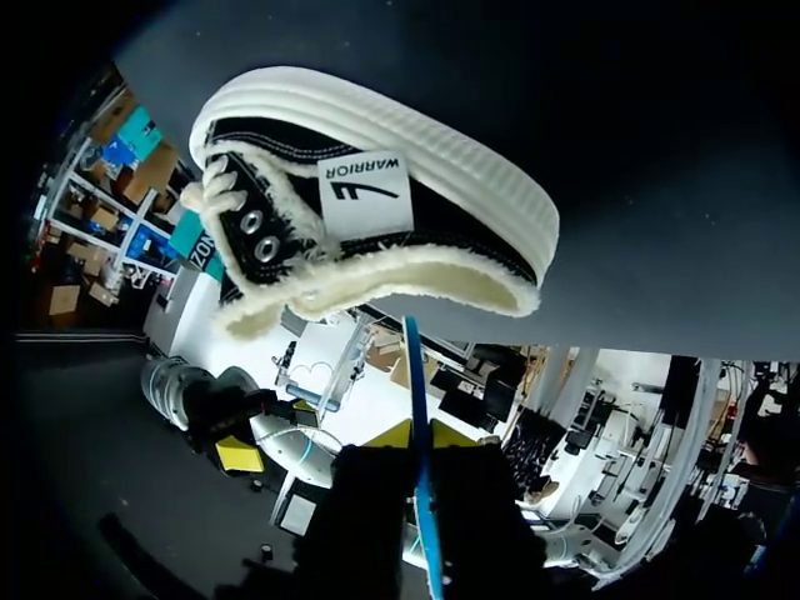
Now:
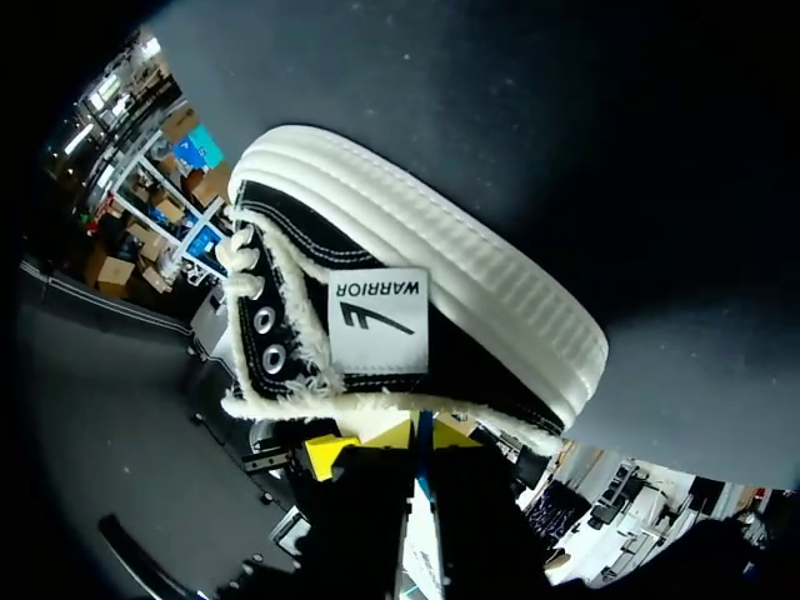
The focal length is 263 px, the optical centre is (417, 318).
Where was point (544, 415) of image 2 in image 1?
[518, 263]
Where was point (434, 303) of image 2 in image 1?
[412, 173]
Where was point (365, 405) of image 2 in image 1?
[363, 264]
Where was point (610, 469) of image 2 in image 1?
[577, 394]
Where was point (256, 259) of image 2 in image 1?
[235, 179]
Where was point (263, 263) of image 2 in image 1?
[242, 180]
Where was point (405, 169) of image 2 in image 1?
[372, 88]
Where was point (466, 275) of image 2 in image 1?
[434, 153]
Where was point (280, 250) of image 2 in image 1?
[262, 162]
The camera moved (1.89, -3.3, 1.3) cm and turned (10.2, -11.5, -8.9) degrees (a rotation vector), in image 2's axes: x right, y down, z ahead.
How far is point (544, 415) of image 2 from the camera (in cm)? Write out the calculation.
Same point in image 1: (518, 263)
Lens distortion: too large to triangulate
Depth by eye ~ 8.3 cm
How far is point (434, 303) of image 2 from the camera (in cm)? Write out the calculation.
Same point in image 1: (412, 173)
Lens distortion: too large to triangulate
Depth by eye ~ 8.5 cm
